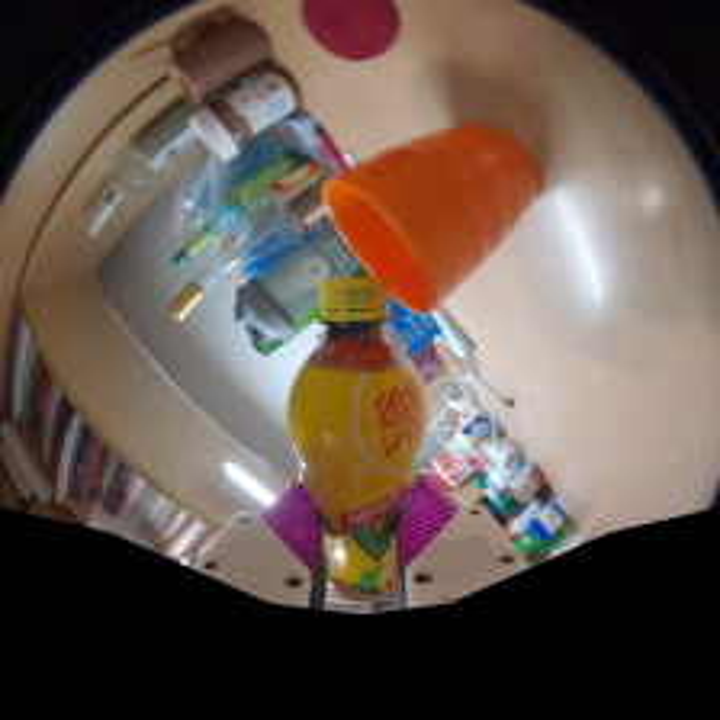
I want to know how far the orange plastic cup located at (458, 204) is from the spot at (171, 351). Tell me briefly.
Approximately 66.0 cm.

Of the two, the spot at (586, 377) and the orange plastic cup located at (458, 204), which is closest to the camera? Tell me briefly.
That would be the orange plastic cup located at (458, 204).

I'm checking: the spot at (171, 351) further than 120 cm from the camera?
no

How much distance separates the camera from the spot at (155, 458)? Tell me briefly.
About 30.7 cm.

From this vantage point, how far off is the spot at (216, 361)? Tell me briefly.
I'd estimate 58.4 cm.

At what distance from the camera does the spot at (278, 181) appear? Tell me briefly.
The spot at (278, 181) sits about 27.8 cm away.

